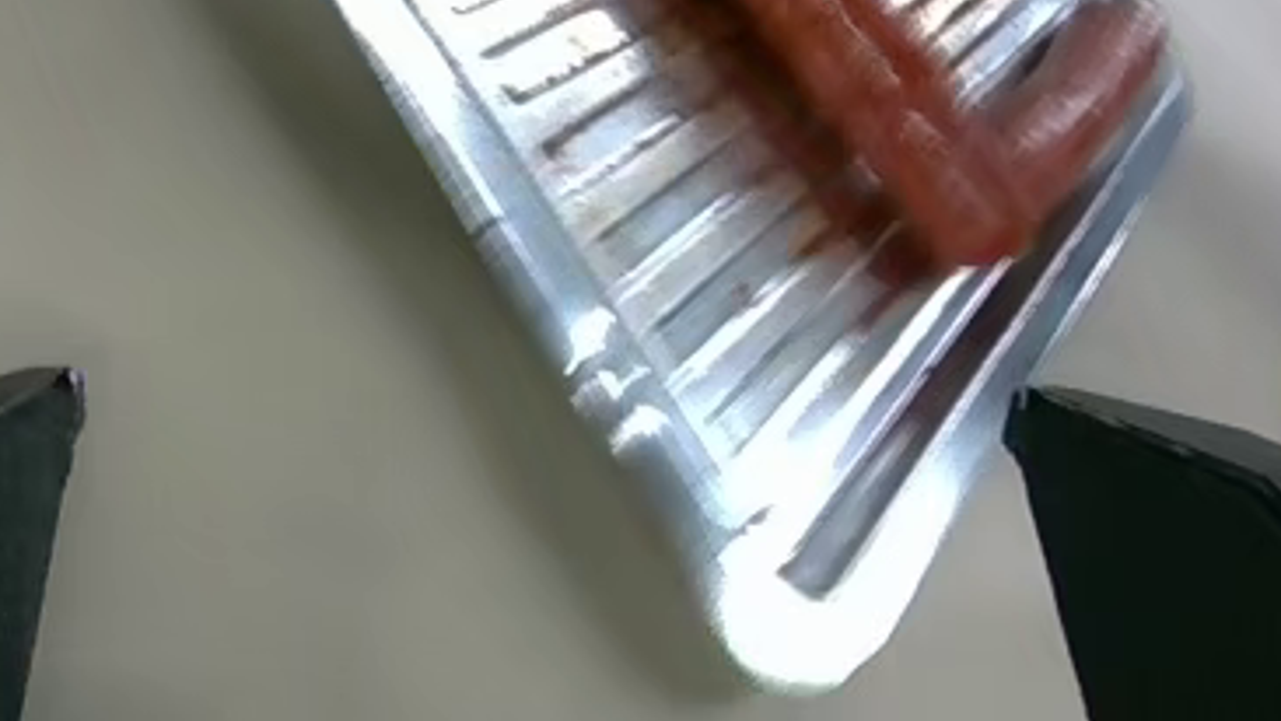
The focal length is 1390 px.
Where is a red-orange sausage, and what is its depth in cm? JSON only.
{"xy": [1069, 106], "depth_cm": 22.5}
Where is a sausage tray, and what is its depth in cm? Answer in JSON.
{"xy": [806, 404], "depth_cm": 17.5}
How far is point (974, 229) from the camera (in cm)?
19.1
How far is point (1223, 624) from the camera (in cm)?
7.5
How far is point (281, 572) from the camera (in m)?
0.115
